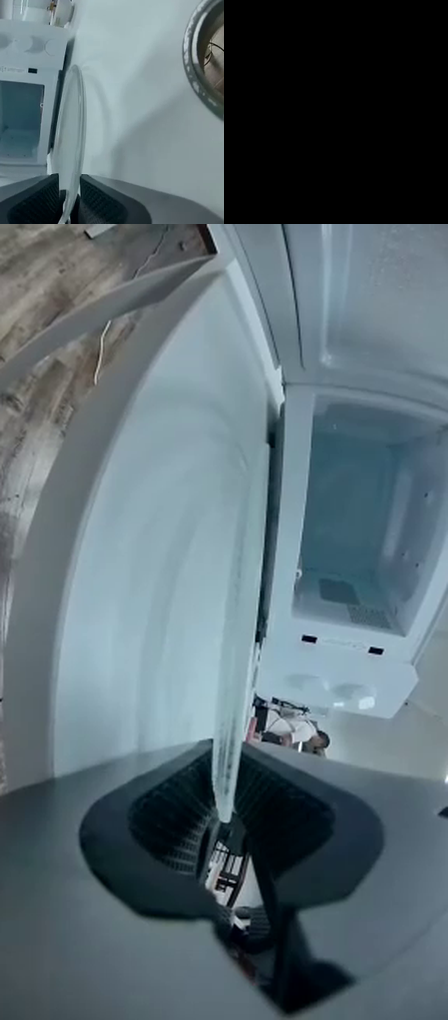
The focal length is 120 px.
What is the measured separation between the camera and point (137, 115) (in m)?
0.101

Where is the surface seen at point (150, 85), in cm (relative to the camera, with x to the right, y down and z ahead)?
(2.8, -2.0, 9.3)

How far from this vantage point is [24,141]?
0.425 metres

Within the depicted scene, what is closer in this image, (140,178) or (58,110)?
(140,178)

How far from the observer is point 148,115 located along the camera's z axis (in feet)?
0.302

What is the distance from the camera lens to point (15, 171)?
27.8cm

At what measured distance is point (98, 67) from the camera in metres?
0.159

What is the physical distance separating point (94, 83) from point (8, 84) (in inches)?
18.20

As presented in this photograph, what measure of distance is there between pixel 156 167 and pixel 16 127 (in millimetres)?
622

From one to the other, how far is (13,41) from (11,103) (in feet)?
1.213

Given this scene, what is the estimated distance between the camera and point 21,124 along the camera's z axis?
47.6cm

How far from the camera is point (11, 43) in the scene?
0.171 m

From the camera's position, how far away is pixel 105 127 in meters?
0.138

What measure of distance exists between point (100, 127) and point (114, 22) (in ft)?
0.419

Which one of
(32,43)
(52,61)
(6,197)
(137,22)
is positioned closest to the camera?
(6,197)

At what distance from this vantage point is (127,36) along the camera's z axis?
11.4 centimetres

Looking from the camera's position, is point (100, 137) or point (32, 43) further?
point (32, 43)

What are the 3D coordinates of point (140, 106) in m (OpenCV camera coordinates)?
(0.022, -0.005, 0.100)

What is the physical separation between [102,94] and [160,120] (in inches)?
3.30

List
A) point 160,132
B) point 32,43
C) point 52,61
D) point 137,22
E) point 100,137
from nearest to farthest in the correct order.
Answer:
point 160,132 < point 137,22 < point 100,137 < point 32,43 < point 52,61

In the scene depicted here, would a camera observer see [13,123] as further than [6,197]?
Yes

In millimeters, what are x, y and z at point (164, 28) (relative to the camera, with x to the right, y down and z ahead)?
(41, -58, 80)

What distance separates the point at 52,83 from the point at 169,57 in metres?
0.278
